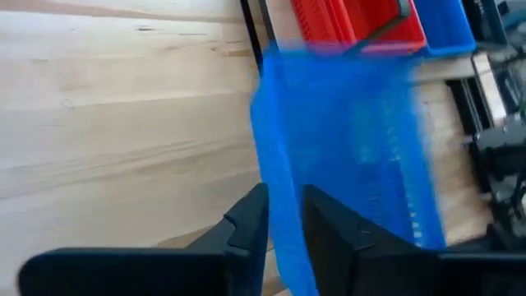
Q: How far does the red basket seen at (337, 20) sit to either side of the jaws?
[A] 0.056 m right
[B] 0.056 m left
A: [A]
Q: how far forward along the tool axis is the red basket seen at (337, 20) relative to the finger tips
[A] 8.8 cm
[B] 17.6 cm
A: [B]
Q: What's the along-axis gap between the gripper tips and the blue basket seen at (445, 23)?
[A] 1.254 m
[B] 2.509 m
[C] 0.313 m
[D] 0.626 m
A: [C]
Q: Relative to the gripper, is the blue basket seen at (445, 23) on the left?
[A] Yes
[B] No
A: [B]
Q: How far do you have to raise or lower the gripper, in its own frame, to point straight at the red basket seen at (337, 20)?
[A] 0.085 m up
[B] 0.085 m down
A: [A]
